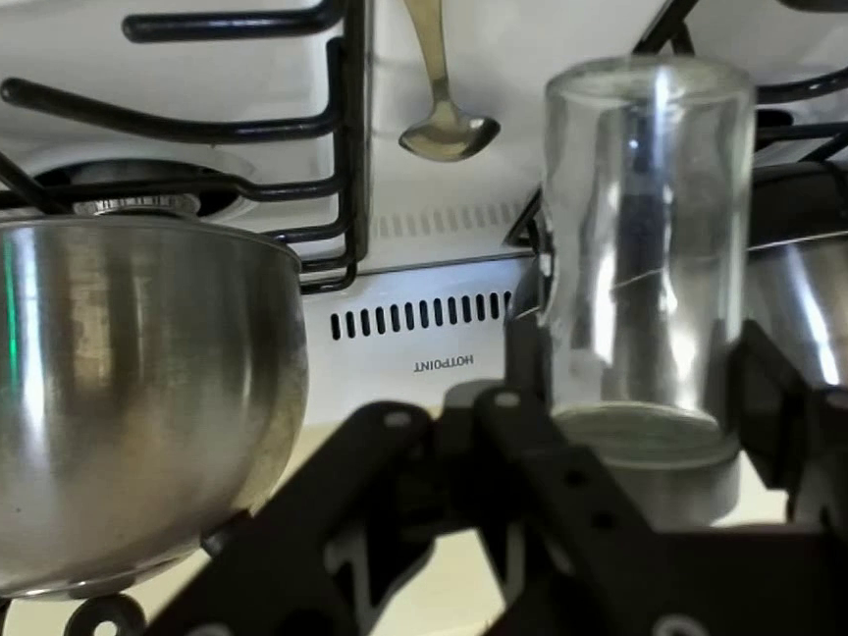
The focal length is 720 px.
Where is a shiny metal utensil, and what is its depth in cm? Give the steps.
Pixel: (85, 364)
Opposite edges: (84, 218), (84, 595)
Size in the image = 595 - 218 = 377 px
Actual size ≈ 14.9 cm
Distance from the camera = focal length · actual size / size in the image = 720 · 14.9 / 377 = 28.5 cm
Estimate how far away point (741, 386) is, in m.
0.148
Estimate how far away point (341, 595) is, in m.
0.086
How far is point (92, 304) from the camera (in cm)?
26.2
